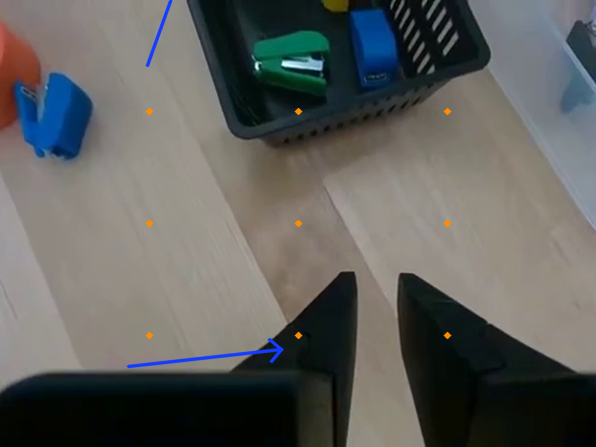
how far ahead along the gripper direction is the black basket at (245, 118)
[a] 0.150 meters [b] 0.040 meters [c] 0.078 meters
c

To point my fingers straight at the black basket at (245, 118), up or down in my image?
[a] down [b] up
b

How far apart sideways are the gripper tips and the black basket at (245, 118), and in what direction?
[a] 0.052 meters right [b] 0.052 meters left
b

